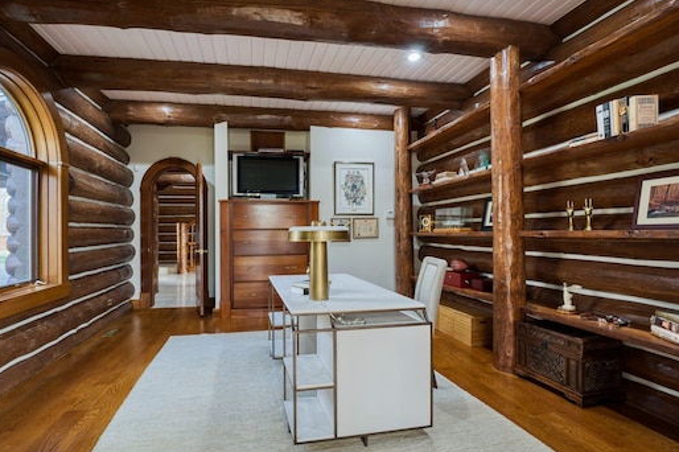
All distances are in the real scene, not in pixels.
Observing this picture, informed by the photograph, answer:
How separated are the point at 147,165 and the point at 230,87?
245cm

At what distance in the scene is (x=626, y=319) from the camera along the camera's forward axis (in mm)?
2596

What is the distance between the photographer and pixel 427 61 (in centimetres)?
392

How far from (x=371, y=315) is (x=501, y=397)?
1276mm

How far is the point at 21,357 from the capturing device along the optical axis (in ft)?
8.67

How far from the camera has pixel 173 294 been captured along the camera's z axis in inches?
259

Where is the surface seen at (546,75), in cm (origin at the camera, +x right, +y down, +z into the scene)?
(153, -112, 281)

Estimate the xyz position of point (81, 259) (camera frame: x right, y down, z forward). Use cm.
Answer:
(-284, 37, 366)

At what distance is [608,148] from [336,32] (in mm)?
2098

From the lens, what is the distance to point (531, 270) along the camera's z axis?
11.2 feet

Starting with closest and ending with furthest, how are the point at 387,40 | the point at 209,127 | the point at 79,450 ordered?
1. the point at 79,450
2. the point at 387,40
3. the point at 209,127

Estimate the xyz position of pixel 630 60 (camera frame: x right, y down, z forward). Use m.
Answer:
(1.96, -1.12, 2.61)

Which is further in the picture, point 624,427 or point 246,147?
point 246,147

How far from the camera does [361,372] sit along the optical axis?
1942mm

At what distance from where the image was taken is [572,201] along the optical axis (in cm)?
303

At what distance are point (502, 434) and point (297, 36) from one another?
9.90 ft

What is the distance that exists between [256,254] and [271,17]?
3184 mm

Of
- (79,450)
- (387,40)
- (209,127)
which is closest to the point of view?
(79,450)

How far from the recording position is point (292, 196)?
5384mm

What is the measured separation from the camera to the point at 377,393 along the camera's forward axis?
1.98 meters

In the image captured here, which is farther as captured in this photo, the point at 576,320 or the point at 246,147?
the point at 246,147

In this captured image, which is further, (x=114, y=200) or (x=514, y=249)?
(x=114, y=200)

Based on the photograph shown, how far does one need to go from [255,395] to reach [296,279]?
0.95 m
